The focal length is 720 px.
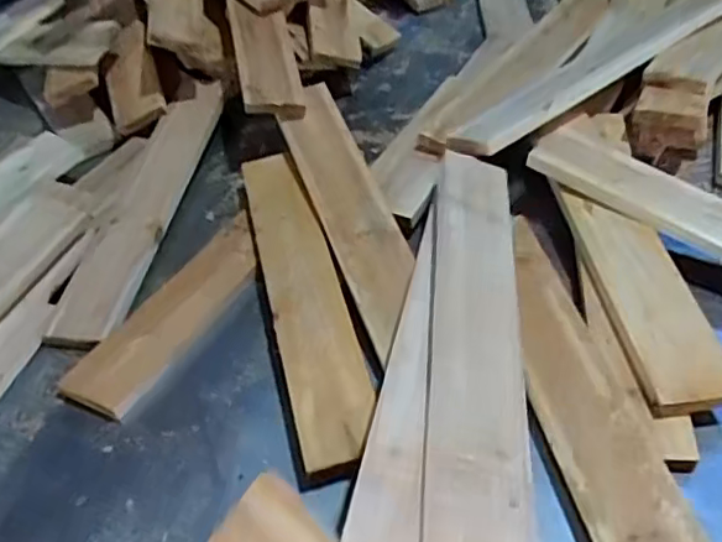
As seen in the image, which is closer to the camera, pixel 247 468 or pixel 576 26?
pixel 247 468

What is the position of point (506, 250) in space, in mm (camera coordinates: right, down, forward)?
(166, -23, 815)

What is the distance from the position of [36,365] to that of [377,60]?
0.847m

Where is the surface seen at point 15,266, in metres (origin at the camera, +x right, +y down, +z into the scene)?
(-0.414, -0.005, 0.858)

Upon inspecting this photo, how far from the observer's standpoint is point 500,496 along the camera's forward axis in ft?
1.737

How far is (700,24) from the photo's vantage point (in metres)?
1.092

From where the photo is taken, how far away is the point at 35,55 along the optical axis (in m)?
1.221

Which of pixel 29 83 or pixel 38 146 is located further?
pixel 29 83

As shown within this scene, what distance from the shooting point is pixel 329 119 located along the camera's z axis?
996 millimetres

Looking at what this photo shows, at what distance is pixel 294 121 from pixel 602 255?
446mm

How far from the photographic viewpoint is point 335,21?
49.27 inches

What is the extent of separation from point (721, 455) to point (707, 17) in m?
0.753

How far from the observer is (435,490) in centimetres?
51.9

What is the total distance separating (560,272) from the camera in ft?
2.668

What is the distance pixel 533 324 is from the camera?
755 mm

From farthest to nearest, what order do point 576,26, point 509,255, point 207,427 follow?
point 576,26 > point 509,255 > point 207,427

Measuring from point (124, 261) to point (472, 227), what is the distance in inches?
17.57

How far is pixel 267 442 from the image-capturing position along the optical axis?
0.704 m

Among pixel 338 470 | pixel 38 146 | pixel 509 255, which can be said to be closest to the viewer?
pixel 338 470

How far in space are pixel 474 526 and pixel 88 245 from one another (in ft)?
2.051

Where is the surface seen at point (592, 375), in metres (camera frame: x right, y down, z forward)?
(0.229, 0.103, 0.706)

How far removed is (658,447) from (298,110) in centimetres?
62.4

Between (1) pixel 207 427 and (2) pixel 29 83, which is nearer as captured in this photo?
(1) pixel 207 427
